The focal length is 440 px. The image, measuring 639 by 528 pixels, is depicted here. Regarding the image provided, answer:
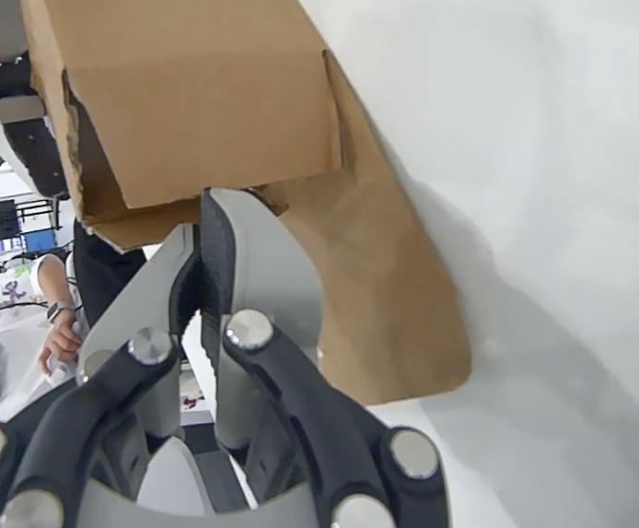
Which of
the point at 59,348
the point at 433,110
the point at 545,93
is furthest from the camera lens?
the point at 59,348

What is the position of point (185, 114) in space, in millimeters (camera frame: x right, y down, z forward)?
(-37, -42, 116)

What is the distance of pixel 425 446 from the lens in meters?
0.076

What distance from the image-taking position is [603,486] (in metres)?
0.104

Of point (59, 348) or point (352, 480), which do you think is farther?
point (59, 348)

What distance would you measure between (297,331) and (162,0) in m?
0.105

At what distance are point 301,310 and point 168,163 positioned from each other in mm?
59

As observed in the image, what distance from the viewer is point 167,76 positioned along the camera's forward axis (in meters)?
0.110

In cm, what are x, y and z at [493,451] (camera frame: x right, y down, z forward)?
(4.4, 4.8, 12.8)

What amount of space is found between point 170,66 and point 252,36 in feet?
0.097

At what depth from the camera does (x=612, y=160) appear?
84 mm

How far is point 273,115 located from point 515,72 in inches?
2.56

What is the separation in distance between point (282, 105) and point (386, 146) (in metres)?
0.033

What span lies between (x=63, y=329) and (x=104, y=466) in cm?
93.9

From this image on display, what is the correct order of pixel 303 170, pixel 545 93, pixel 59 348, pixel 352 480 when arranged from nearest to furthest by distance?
pixel 352 480 → pixel 545 93 → pixel 303 170 → pixel 59 348

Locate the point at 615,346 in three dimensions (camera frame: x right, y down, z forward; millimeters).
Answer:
(55, 15, 94)

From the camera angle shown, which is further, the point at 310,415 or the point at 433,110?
the point at 433,110

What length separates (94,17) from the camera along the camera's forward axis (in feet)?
0.346

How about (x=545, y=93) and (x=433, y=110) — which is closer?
(x=545, y=93)

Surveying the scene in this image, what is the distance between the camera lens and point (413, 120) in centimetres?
11.6

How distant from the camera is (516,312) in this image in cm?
11.0

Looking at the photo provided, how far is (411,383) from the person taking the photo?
0.142 meters

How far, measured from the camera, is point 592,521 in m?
0.108
